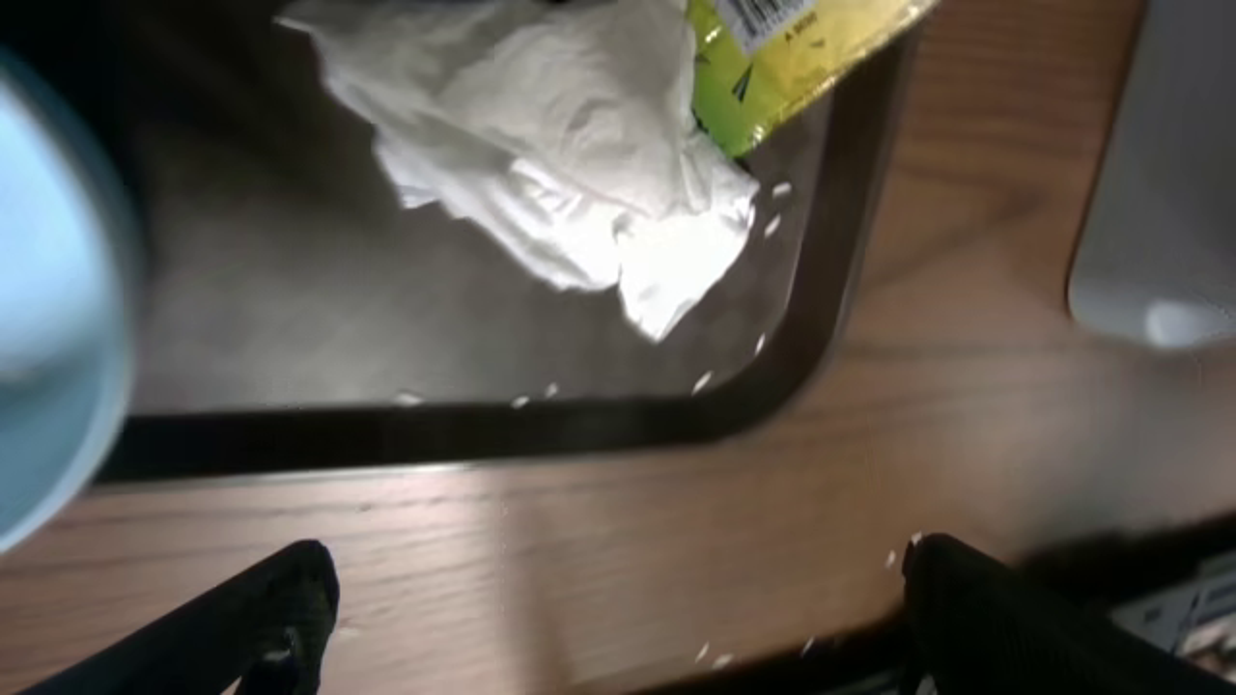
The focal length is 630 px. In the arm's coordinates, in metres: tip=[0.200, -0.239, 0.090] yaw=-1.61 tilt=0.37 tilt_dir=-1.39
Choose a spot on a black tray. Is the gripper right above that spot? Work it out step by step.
Black tray: pixel (344, 307)
Spot straight below the gripper: (497, 346)
Gap right in the picture ~ -0.040 m
Gap up in the picture ~ 0.015 m
Picture right, in the arm's axes = (cos(yaw), sin(yaw)) = (cos(-1.61), sin(-1.61)) = (-0.039, -0.999)
Picture up, in the arm's axes = (-sin(yaw), cos(yaw)) = (0.999, -0.039)
Move = gap right * picture right + gap up * picture up = -0.040 * (-0.039, -0.999) + 0.015 * (0.999, -0.039) = (0.017, 0.039) m
New position = tip + move = (0.200, -0.239) + (0.017, 0.039) = (0.217, -0.200) m
Distance to move = sqrt(0.017**2 + 0.039**2) = 0.043 m
Lined up (within 0.02 m)? 0.043 >= 0.02, so no
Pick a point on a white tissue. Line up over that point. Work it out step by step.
White tissue: pixel (522, 95)
Spot straight below the gripper: (497, 346)
Gap right in the picture ~ 0.005 m
Gap up in the picture ~ 0.067 m
Picture right, in the arm's axes = (cos(yaw), sin(yaw)) = (cos(-1.61), sin(-1.61)) = (-0.039, -0.999)
Picture up, in the arm's axes = (-sin(yaw), cos(yaw)) = (0.999, -0.039)
Move = gap right * picture right + gap up * picture up = 0.005 * (-0.039, -0.999) + 0.067 * (0.999, -0.039) = (0.067, -0.008) m
New position = tip + move = (0.200, -0.239) + (0.067, -0.008) = (0.267, -0.247) m
Distance to move = sqrt(0.067**2 + (-0.008)**2) = 0.067 m
Lined up to begin with (within 0.02 m)? 0.067 >= 0.02, so no
